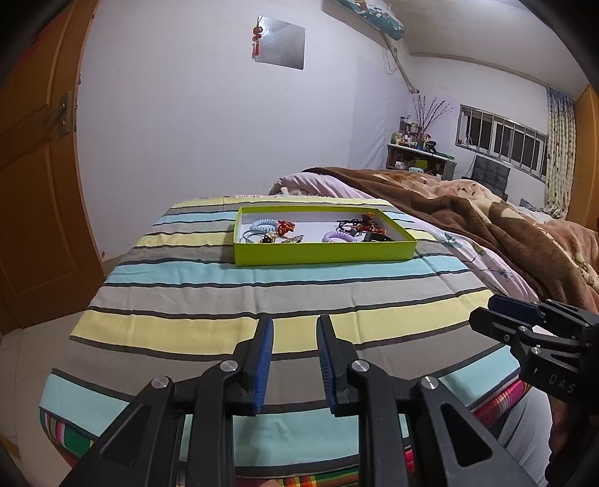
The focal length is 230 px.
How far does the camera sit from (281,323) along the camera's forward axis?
8.85 inches

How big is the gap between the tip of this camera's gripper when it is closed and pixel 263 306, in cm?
12.0

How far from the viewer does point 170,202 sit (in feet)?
3.90

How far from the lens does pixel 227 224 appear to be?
42.1 centimetres

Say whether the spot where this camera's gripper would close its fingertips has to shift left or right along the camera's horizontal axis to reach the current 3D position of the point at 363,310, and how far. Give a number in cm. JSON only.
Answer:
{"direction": "right", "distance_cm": 7.4}

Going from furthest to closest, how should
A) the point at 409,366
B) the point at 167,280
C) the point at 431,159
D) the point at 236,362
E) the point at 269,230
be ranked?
the point at 431,159 > the point at 269,230 > the point at 167,280 > the point at 409,366 > the point at 236,362

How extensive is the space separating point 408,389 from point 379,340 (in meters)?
0.15

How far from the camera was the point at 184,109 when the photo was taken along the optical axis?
0.96 meters

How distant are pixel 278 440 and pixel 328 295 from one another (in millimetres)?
172

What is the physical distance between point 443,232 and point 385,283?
432 millimetres

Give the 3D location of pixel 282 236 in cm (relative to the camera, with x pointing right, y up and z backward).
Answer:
(-2.5, 4.1, -38.2)

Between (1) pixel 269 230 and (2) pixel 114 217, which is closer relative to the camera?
(1) pixel 269 230

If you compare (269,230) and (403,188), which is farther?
(403,188)

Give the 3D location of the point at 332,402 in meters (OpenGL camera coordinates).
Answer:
(0.012, -0.047, -0.066)

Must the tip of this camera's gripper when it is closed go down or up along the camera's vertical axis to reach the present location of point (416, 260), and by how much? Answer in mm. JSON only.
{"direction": "up", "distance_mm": 36}

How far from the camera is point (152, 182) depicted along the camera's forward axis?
3.485 ft

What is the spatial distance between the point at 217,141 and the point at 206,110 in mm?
211

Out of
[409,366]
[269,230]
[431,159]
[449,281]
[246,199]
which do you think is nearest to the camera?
[409,366]

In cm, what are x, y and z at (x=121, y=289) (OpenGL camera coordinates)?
(-23.4, -3.6, -23.9)

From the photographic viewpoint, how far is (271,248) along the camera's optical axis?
0.970 ft

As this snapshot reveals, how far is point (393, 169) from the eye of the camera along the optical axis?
2.32m

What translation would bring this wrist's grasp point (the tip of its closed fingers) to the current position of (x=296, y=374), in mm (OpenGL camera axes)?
(0, -59, -44)

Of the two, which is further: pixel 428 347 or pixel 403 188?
pixel 403 188

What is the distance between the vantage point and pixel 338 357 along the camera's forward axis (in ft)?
0.28

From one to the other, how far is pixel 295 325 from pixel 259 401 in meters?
0.15

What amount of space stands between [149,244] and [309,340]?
313 millimetres

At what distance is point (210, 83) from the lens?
3.156ft
